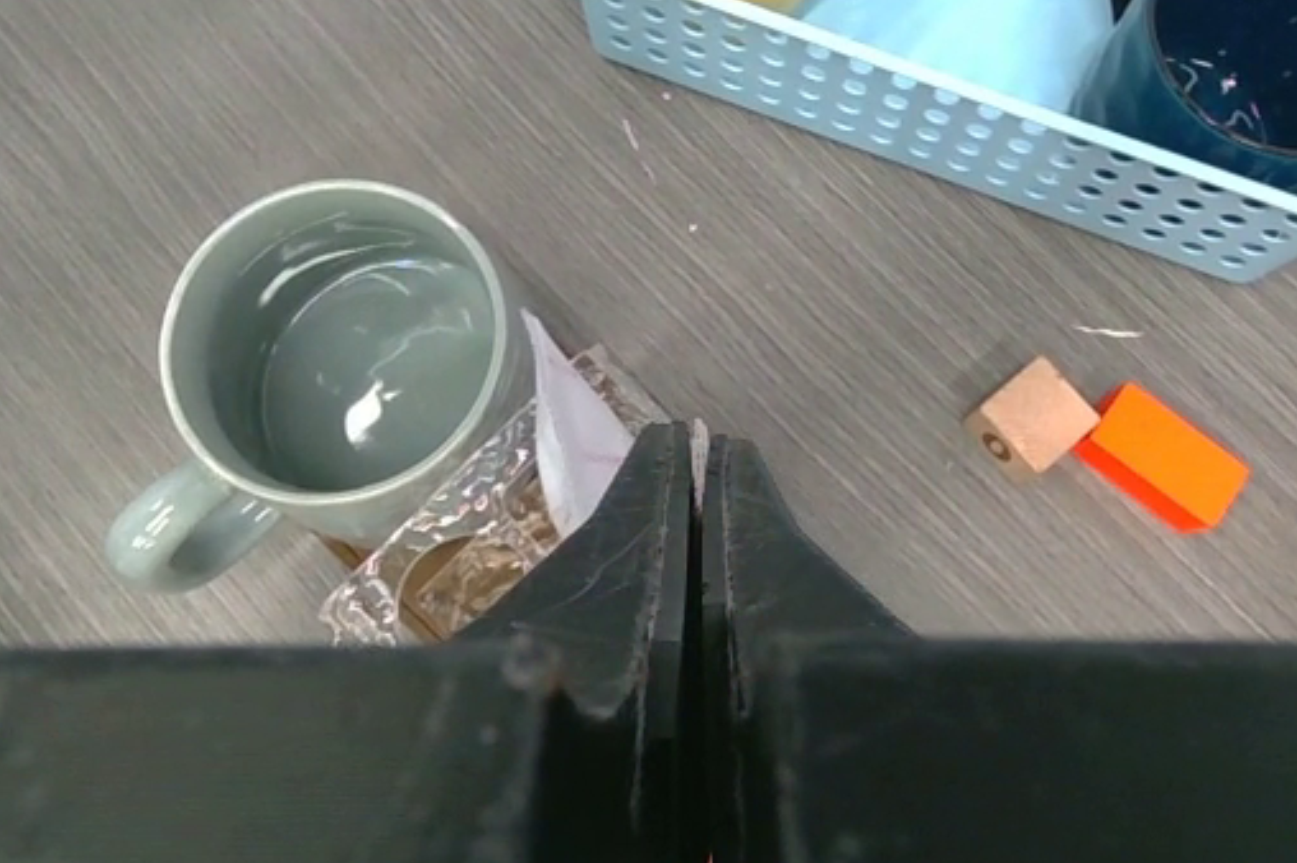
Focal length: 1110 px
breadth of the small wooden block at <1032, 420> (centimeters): 3.5
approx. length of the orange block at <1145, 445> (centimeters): 5.1
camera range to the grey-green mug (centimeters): 37.2
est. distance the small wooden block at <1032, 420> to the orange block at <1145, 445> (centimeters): 4.0
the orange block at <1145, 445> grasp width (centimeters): 3.1
